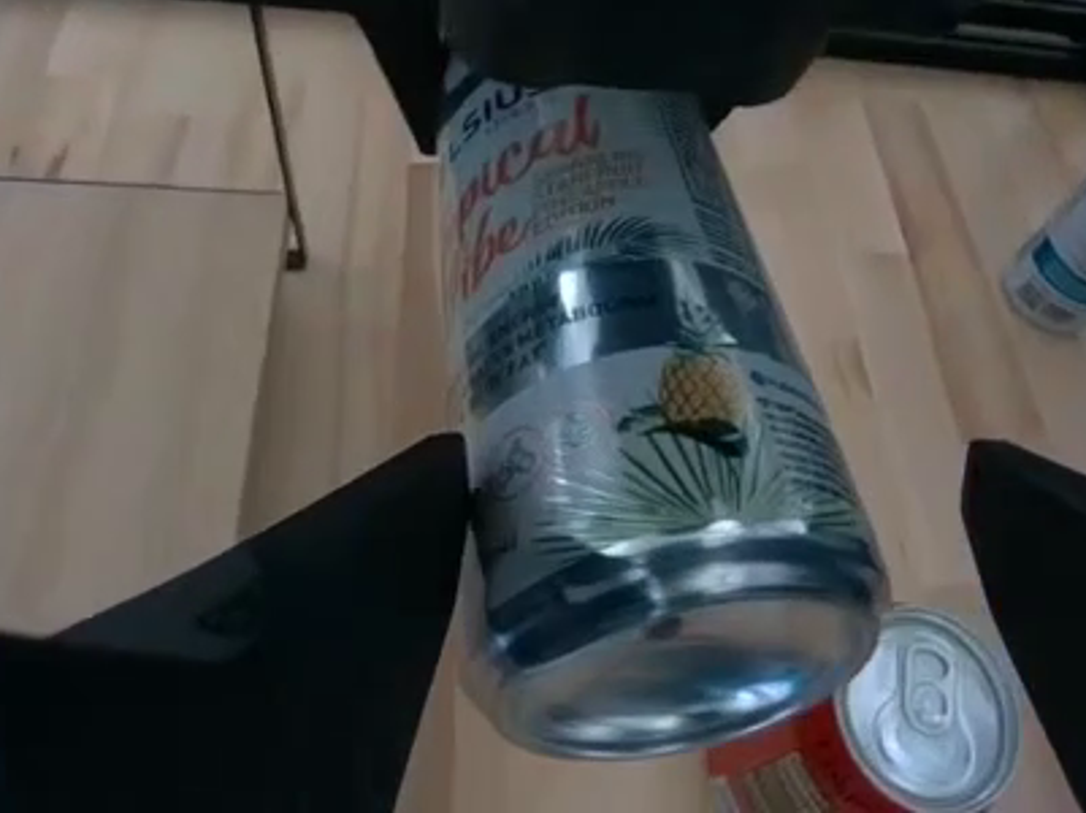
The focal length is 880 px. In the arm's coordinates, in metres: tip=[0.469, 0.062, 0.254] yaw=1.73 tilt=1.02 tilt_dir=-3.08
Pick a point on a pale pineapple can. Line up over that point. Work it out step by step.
Pale pineapple can: pixel (635, 421)
Where the gripper would land: (742, 486)
Gap right in the picture ≈ -0.013 m
Gap up in the picture ≈ 0.006 m
Picture right, in the arm's axes = (cos(yaw), sin(yaw)) = (cos(1.73), sin(1.73)) = (-0.159, 0.987)
Picture up, in the arm's axes = (-sin(yaw), cos(yaw)) = (-0.987, -0.159)
Move = gap right × picture right + gap up × picture up = -0.013 × (-0.159, 0.987) + 0.006 × (-0.987, -0.159) = (-0.004, -0.014) m
Target = tip + move = (0.469, 0.062) + (-0.004, -0.014) = (0.465, 0.048) m
Distance to move = √((-0.004)² + (-0.014)²) = 0.015 m
Lined up before moving (within 0.02 m)? 0.015 < 0.02, so yes
